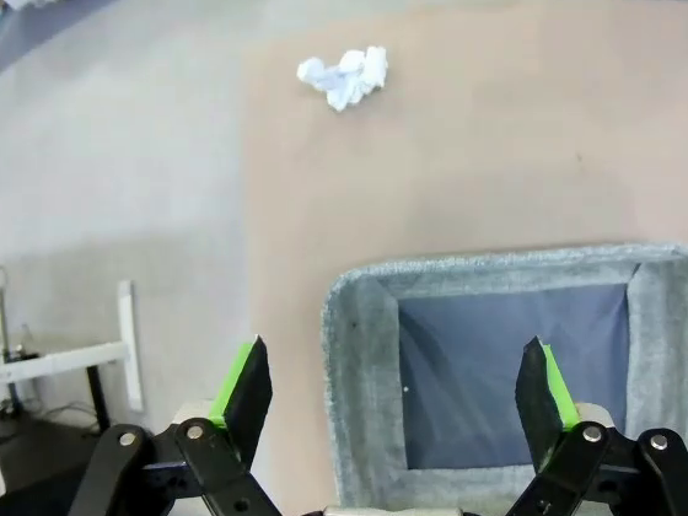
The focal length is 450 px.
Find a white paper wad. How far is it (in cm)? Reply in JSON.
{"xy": [343, 75], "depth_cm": 38.9}
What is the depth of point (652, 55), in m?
0.35
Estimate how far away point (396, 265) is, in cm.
30.7
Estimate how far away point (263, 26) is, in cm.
142.0
